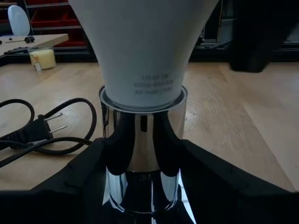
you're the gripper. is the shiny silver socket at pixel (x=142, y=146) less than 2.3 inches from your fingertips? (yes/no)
yes
